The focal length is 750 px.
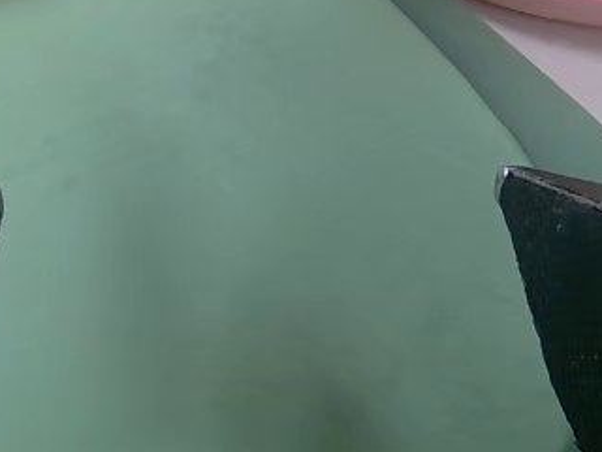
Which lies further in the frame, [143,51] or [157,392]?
[143,51]

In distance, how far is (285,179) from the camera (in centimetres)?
18.9

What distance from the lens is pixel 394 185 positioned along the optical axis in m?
0.188

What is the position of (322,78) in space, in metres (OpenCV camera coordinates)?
(0.006, -0.041, 0.206)

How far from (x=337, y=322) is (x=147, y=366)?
4.3 cm

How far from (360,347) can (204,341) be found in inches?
1.34

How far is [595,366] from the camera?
0.087 meters

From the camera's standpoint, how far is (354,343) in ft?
0.552

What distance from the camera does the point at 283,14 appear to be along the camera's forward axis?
21.8 centimetres

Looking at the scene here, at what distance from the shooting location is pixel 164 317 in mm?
170

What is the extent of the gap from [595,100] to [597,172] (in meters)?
0.022

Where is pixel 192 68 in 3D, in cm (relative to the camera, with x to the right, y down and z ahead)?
(-3.1, -4.5, 20.8)

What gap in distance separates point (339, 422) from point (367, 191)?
0.186 ft

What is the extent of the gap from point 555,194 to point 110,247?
11.5cm

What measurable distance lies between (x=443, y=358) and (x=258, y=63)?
3.72 inches

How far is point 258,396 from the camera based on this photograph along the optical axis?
16.2cm

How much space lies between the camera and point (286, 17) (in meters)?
0.218

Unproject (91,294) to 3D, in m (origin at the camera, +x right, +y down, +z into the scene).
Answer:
(-0.049, 0.016, 0.172)

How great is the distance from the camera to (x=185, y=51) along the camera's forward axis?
21.1cm
